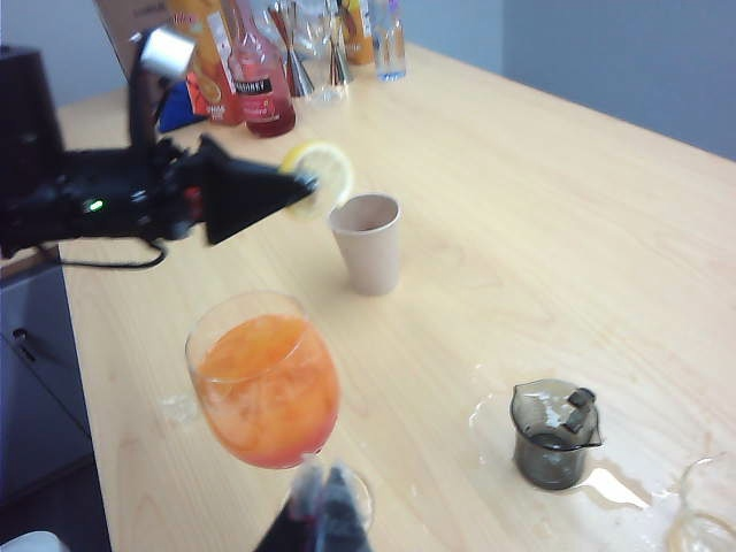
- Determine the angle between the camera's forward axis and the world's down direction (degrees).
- 50°
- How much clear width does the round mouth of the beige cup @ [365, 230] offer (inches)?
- 2.6 inches
